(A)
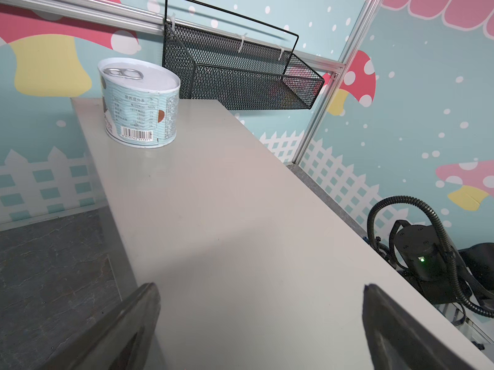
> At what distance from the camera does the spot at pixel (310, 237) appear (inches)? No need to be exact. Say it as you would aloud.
Eight inches.
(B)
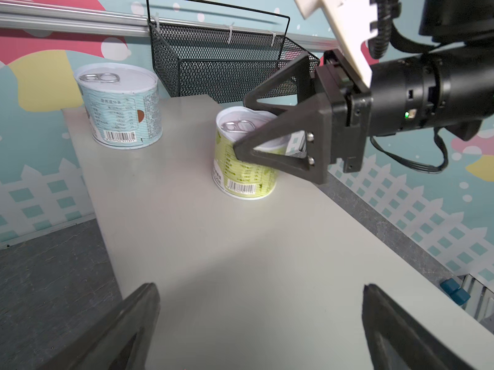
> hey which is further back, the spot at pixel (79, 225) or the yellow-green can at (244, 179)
The spot at pixel (79, 225).
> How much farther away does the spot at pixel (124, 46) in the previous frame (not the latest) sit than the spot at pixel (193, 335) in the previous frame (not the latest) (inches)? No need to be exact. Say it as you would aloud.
Eleven inches.
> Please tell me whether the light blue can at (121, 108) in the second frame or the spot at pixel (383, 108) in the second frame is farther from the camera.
The light blue can at (121, 108) in the second frame.
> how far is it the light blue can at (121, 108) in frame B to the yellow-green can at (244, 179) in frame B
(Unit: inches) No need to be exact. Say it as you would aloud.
Six inches.
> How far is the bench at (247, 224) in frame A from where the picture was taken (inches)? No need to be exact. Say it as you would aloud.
Eight inches.
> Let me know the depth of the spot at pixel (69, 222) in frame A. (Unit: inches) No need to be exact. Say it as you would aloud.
Twenty inches.
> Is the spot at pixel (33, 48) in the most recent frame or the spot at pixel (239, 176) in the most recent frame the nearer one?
The spot at pixel (239, 176) in the most recent frame.
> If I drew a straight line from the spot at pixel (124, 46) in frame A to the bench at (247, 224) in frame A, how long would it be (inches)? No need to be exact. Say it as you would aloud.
Seventeen inches.
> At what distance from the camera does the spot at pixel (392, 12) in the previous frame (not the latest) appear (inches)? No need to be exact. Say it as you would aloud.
Twenty-five inches.
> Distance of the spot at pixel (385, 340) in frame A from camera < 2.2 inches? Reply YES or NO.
NO.
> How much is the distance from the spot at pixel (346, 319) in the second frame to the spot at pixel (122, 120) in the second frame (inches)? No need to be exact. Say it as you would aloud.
Ten inches.
